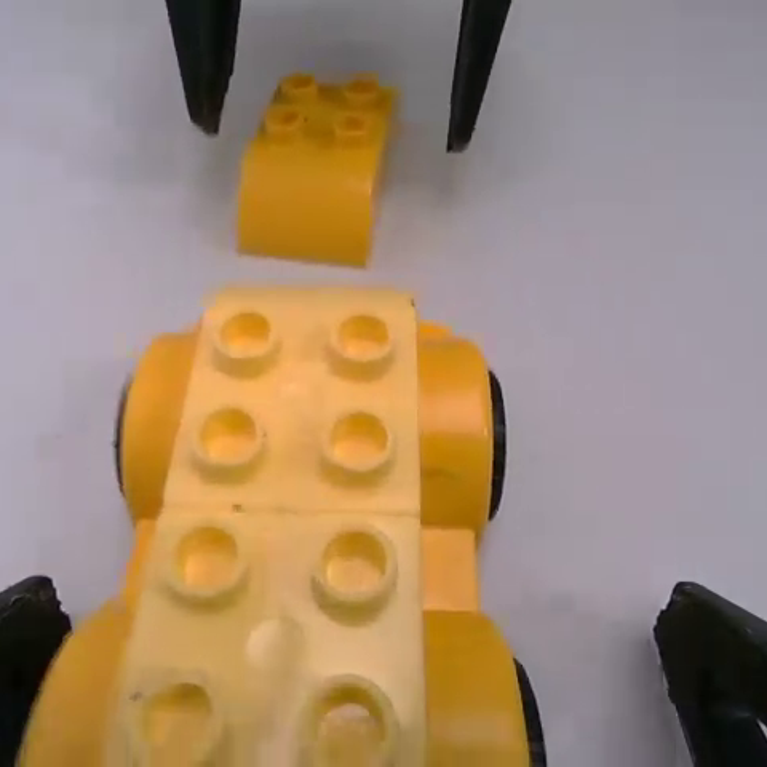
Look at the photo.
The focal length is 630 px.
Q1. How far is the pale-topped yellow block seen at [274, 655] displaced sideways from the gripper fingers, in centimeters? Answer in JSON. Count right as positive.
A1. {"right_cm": -0.9}

